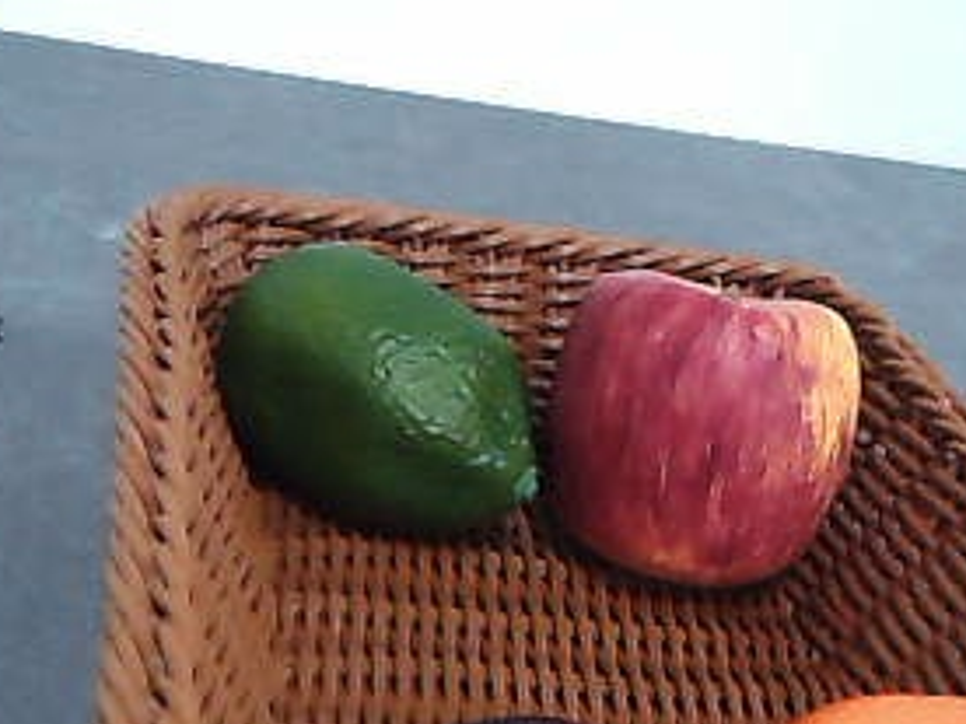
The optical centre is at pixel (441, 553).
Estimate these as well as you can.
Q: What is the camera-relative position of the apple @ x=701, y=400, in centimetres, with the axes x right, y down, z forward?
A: (5.6, -3.3, 34.0)
